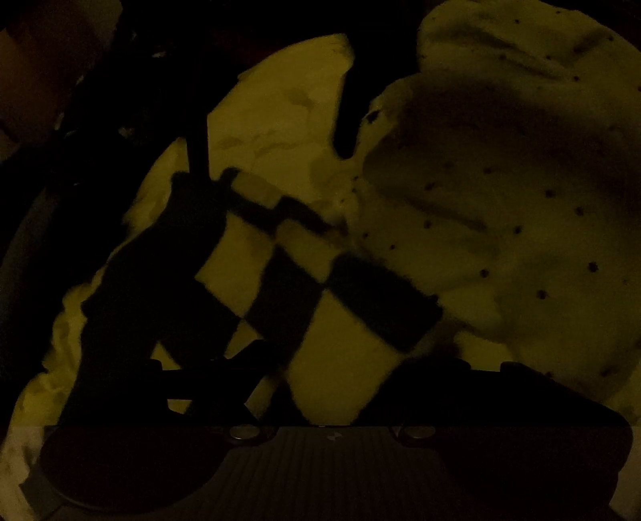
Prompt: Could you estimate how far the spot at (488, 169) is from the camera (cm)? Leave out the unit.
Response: 13.6

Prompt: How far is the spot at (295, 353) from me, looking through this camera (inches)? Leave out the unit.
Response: 6.0

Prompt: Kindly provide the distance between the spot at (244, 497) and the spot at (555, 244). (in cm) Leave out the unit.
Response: 15.0

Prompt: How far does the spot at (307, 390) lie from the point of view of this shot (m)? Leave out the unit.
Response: 0.142

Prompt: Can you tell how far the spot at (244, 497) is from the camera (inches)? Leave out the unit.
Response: 1.5

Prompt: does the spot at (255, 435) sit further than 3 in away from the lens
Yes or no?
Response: No.

